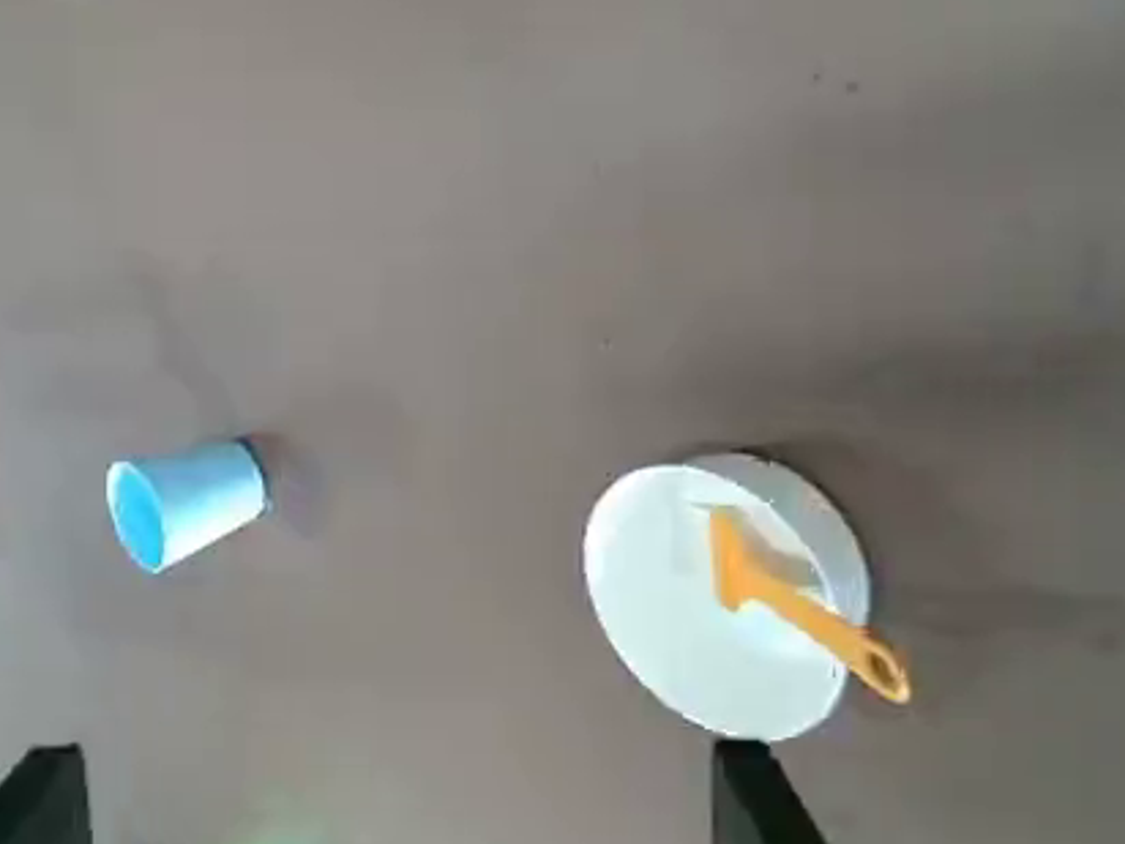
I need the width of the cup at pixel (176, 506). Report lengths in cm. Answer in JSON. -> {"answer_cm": 6.5}
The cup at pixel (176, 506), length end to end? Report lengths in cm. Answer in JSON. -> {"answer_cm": 10.4}
